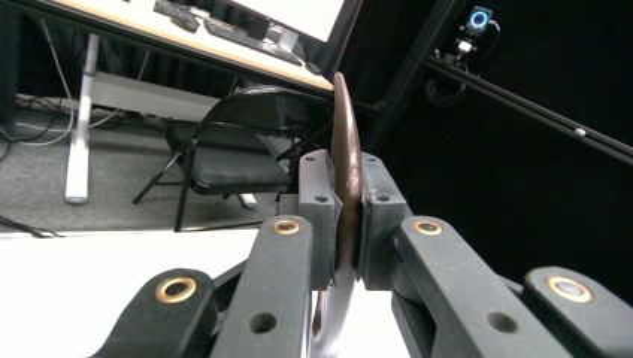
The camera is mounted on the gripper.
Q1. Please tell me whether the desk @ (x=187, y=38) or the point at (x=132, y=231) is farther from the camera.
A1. the point at (x=132, y=231)

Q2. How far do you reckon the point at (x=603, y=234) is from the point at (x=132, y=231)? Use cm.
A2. 157.1 cm

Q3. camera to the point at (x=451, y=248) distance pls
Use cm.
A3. 6.8 cm

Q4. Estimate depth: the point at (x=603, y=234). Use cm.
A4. 89.6 cm

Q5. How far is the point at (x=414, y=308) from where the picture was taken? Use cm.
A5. 7.6 cm

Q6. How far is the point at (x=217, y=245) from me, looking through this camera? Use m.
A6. 0.499 m

